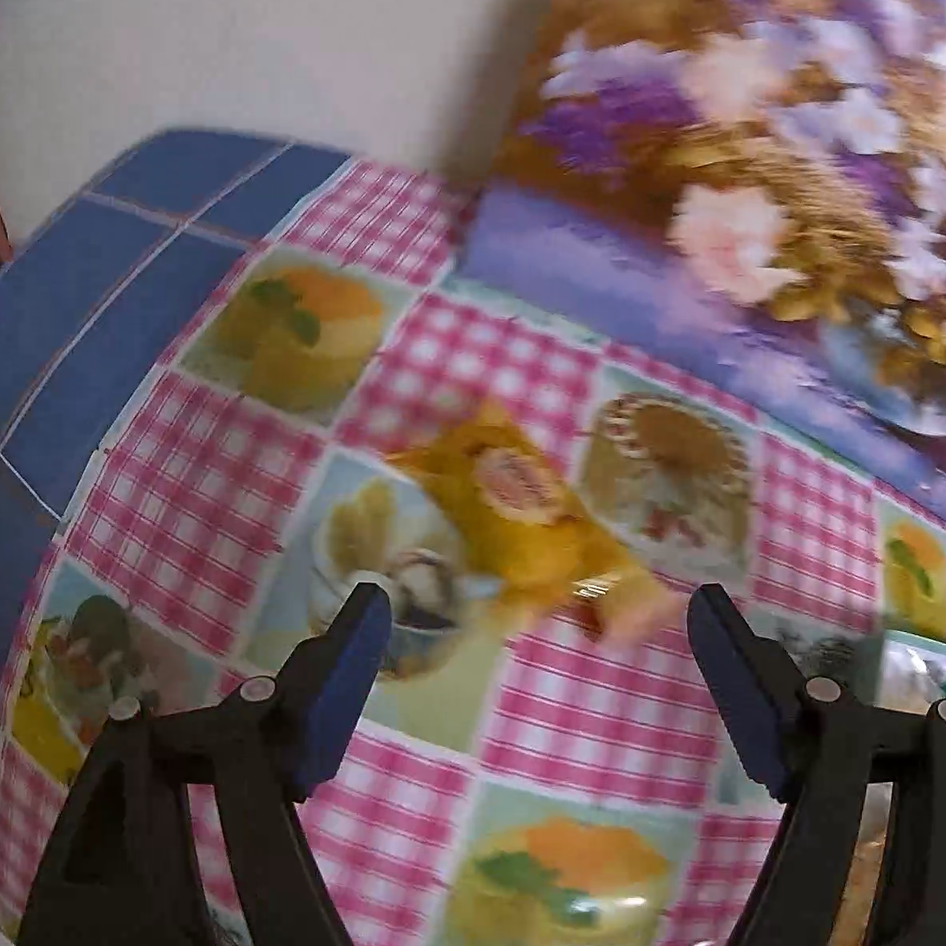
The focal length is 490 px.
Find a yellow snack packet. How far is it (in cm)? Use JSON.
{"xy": [527, 528], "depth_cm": 19.9}
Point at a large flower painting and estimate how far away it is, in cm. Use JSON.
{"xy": [874, 177], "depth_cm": 20.0}
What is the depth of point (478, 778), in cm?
18.9
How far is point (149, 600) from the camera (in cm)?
18.1
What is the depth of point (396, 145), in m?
0.352
